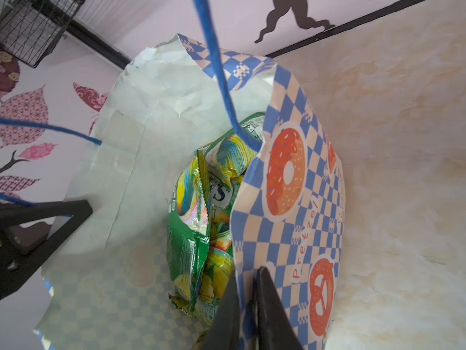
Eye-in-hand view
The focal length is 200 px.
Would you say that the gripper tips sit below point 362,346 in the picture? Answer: nope
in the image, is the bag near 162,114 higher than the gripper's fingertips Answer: yep
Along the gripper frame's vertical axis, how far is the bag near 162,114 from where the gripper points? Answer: 3.2 cm up
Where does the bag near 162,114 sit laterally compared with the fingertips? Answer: 11.6 cm to the left
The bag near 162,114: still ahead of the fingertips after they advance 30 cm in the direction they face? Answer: nope
